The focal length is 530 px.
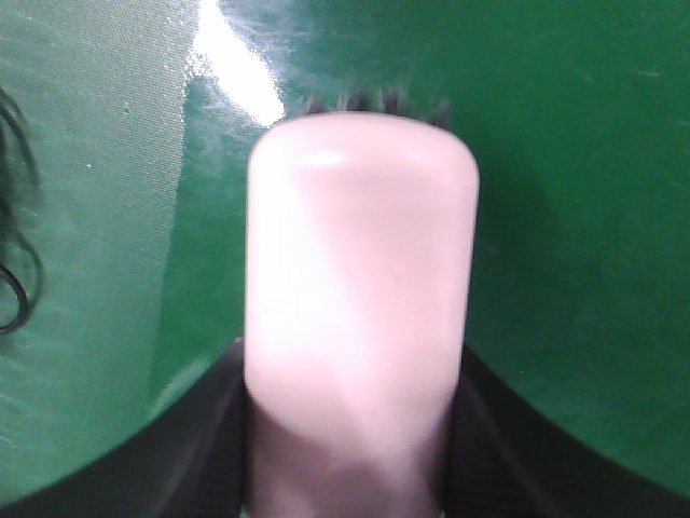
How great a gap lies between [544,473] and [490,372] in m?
0.034

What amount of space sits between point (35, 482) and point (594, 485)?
0.291 metres

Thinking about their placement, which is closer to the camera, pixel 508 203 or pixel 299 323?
pixel 299 323

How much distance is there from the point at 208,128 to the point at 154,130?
23mm

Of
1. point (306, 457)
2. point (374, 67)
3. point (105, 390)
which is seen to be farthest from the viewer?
point (105, 390)

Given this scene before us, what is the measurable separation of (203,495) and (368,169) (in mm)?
55

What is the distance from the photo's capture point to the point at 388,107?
209 millimetres

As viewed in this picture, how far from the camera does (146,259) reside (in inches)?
9.30

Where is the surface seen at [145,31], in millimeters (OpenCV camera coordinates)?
(-79, -82, 210)

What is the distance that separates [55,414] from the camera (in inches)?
10.40

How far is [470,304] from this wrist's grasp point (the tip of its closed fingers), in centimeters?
11.8

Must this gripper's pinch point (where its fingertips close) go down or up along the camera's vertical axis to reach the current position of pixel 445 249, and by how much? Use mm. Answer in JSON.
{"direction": "up", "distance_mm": 29}

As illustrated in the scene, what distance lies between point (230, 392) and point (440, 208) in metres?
0.050

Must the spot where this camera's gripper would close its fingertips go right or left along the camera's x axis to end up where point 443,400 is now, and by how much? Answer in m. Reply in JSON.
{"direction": "right", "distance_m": 0.018}

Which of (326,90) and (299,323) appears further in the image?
(326,90)

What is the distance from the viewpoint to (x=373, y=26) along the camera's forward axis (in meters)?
0.202

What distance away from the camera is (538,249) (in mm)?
218

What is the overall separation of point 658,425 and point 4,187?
301 millimetres

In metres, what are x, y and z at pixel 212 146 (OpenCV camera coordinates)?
(-0.055, -0.040, 0.220)

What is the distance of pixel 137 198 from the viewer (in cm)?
22.9

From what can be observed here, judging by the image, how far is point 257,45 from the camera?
0.681 ft

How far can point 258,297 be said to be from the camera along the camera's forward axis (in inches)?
4.00

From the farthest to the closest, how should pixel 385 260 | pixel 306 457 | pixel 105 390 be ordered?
1. pixel 105 390
2. pixel 385 260
3. pixel 306 457

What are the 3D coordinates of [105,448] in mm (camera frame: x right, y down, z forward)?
(-117, 100, 260)

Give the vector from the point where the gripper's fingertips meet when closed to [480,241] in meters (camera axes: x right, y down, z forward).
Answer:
(0.055, -0.031, 0.099)

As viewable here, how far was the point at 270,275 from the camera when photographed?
0.099 metres

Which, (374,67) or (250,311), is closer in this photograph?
(250,311)
